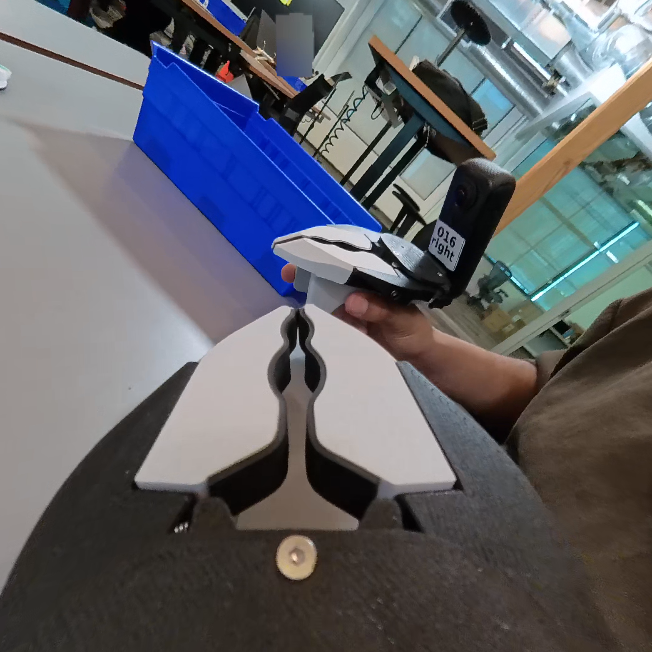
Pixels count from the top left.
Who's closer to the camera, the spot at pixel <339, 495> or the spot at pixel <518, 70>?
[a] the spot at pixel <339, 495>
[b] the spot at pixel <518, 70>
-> [a]
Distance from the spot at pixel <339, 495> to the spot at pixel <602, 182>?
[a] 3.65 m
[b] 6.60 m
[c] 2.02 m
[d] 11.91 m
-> [b]
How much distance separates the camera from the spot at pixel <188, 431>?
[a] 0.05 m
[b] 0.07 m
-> [b]
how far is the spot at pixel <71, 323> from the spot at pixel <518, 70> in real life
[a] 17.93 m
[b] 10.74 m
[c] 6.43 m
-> [c]
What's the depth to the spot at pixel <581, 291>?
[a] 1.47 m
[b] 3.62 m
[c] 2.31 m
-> [b]
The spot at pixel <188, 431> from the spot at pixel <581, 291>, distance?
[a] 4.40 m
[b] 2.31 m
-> [a]
